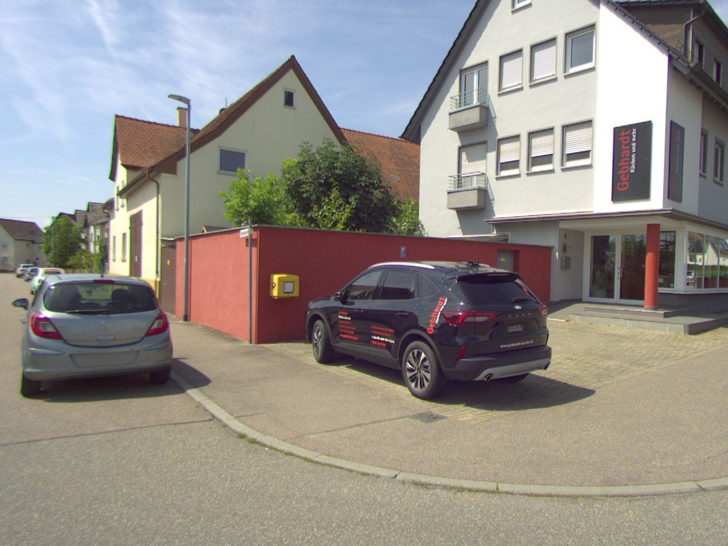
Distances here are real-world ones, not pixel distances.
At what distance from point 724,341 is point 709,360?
2521 millimetres

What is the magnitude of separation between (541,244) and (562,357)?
23.5 ft

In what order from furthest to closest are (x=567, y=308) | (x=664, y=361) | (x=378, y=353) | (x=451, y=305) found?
(x=567, y=308) → (x=664, y=361) → (x=378, y=353) → (x=451, y=305)

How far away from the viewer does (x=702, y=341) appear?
10.4 metres

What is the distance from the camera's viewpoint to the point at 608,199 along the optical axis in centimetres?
1410

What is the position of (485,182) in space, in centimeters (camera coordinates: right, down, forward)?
(431, -308, 1765)

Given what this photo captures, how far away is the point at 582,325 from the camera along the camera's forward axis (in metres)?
12.6

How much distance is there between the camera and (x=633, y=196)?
44.2 feet

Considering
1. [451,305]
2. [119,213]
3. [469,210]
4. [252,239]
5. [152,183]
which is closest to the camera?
[451,305]

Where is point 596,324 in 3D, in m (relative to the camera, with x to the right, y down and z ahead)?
(5.99, 1.29, 12.67)

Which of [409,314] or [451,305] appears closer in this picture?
[451,305]

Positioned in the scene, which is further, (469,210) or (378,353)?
(469,210)

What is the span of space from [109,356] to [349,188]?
902cm

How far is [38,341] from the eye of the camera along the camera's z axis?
6.23m

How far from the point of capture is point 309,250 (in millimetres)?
11153

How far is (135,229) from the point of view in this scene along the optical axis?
79.9 ft

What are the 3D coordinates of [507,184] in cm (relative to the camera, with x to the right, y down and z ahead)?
(490, -288, 1694)

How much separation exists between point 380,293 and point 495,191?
1140cm

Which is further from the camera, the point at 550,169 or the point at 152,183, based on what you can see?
the point at 152,183

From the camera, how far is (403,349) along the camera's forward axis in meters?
6.60

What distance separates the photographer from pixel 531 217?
1567 centimetres

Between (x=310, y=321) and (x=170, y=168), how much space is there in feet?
43.1

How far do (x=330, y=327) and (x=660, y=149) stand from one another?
34.3 feet
